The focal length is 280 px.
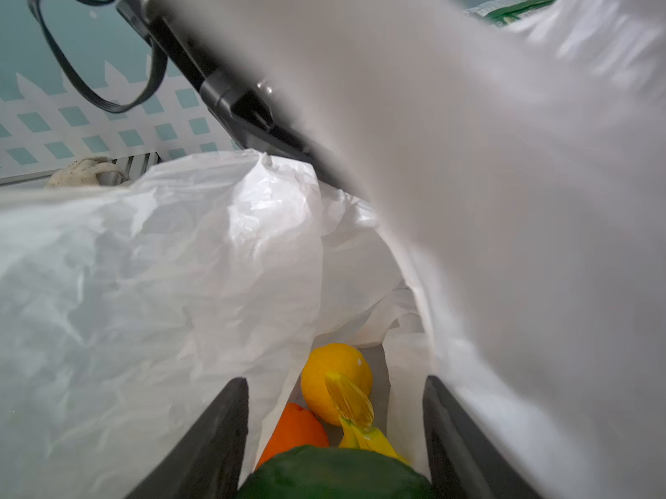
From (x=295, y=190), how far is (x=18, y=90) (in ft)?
1.912

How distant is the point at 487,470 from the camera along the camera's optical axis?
60 mm

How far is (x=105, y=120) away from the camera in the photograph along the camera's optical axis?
47.3 cm

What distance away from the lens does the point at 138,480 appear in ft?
0.483

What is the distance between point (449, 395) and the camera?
0.272 feet

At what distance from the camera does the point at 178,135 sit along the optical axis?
52.2cm

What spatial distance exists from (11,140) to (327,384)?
2.102ft

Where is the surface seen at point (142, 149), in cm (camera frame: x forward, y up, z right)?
(52.6, 17.8, -35.9)

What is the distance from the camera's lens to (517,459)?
4.66 inches

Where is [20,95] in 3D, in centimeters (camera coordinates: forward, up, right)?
(42.1, 22.1, -47.7)

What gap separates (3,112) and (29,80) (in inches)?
2.97

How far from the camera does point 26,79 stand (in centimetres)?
40.9

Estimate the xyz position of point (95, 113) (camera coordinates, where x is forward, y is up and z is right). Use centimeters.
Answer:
(46.3, 21.3, -39.8)

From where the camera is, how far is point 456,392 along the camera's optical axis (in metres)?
0.129

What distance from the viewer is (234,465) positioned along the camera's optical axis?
0.284 ft
